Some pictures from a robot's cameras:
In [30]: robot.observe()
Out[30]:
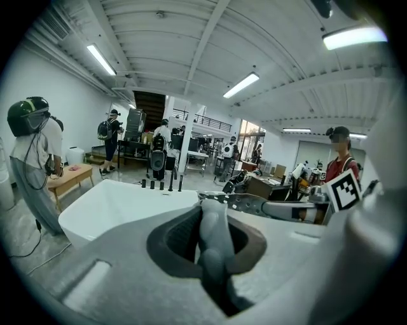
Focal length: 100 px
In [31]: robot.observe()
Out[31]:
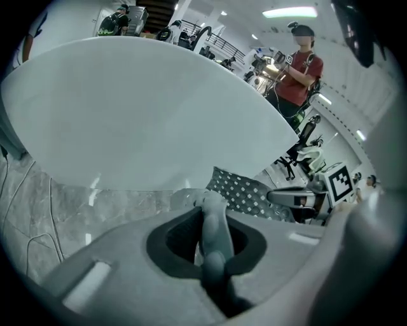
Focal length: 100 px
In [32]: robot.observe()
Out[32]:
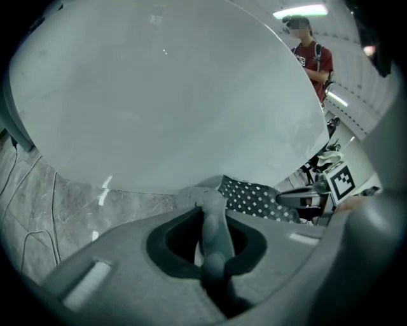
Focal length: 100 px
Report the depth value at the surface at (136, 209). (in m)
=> 0.31 m
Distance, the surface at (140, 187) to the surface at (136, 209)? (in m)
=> 0.09 m
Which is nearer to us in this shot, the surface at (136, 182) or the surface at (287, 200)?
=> The surface at (287, 200)
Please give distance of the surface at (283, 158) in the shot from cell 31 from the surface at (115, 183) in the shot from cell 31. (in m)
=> 2.20 m
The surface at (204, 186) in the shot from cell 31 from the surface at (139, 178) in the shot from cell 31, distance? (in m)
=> 0.35 m
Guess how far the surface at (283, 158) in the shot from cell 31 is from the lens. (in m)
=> 1.50 m
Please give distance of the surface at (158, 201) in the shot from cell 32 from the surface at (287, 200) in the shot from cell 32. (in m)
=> 0.43 m
